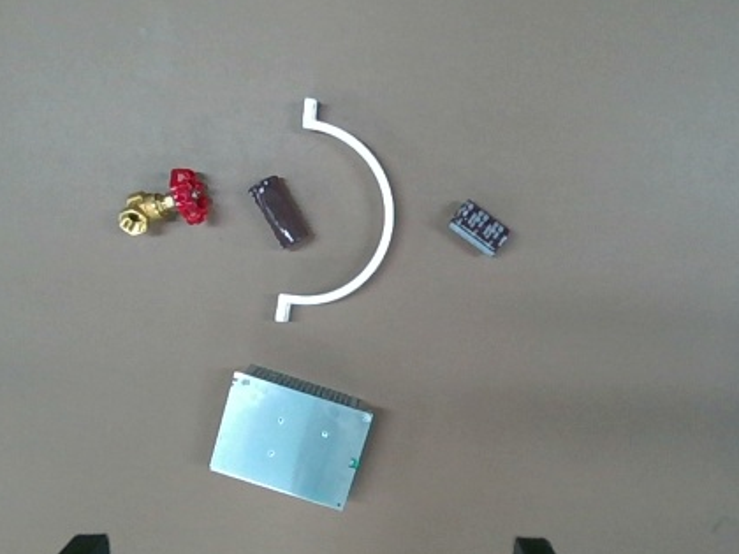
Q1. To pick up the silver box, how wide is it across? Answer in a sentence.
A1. That'd be about 13.0 centimeters.

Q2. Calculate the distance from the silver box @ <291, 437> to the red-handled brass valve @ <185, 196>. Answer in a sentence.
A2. My estimate is 23.3 centimeters.

